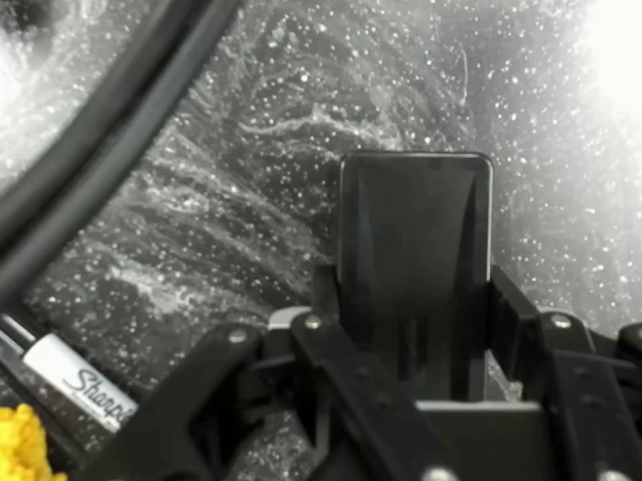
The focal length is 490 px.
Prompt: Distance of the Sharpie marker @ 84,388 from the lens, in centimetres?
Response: 17.0 centimetres.

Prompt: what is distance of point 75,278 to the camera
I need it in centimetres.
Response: 17.5 centimetres.

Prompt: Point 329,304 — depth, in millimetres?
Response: 135 millimetres.

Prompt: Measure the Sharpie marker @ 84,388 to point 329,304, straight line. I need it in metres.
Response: 0.098 metres.

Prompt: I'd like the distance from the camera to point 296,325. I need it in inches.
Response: 4.8 inches.

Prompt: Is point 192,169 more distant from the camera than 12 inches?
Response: No.

